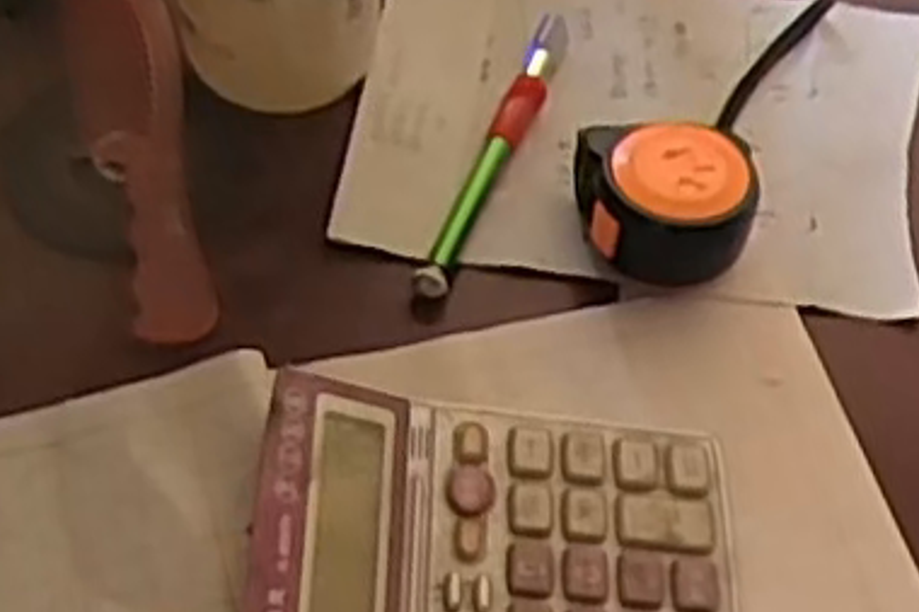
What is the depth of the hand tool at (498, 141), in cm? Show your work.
Opposite edges: (563, 19), (423, 303)
Actual size parallel to the image plane ≈ 13.6 cm
Size in pixels = √((563 − 423)² + (303 − 19)²) = 317 px
Focal length ≈ 1410 px
Depth = focal length × actual size / size in pixels = 1410 × 13.6 / 317 = 60.5 cm
